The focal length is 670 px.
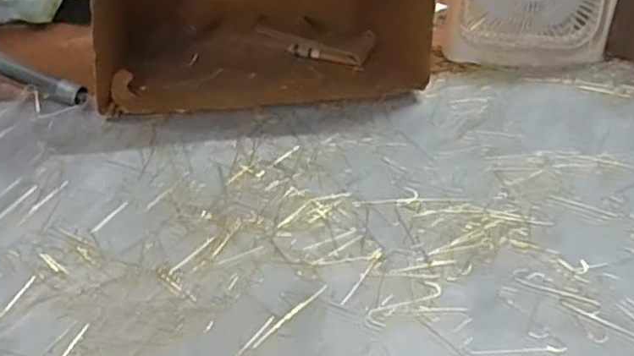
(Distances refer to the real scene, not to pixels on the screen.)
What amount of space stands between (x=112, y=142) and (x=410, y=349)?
36.5 cm

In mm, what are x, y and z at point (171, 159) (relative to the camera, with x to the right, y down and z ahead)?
(-143, -19, 652)

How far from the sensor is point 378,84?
2.546 ft

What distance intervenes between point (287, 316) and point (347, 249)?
0.087 m

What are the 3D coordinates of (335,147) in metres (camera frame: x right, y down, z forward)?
(0.018, -0.031, 0.676)

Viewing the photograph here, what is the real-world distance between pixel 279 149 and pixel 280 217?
0.104 meters

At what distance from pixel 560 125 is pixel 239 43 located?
1.229 ft

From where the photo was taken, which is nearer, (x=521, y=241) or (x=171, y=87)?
(x=521, y=241)

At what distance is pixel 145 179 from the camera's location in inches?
24.68

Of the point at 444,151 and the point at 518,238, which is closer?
the point at 518,238

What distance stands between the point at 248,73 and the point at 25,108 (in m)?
0.250

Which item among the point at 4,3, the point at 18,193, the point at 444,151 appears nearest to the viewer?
the point at 18,193

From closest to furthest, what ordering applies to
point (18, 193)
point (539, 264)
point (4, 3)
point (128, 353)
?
point (128, 353), point (539, 264), point (18, 193), point (4, 3)

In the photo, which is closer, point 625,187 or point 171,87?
point 625,187

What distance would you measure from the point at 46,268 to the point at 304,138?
0.279 meters

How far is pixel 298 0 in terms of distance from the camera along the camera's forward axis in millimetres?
909

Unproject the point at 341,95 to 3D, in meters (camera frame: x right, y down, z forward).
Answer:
(0.027, -0.093, 0.759)

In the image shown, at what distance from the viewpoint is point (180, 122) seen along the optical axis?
70.3 centimetres

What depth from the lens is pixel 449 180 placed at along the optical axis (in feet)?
2.091

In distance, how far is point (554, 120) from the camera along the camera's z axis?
0.735 metres

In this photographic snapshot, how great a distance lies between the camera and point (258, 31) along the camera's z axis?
33.09 inches

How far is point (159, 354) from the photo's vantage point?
0.464 meters

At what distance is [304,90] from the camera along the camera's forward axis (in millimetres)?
759
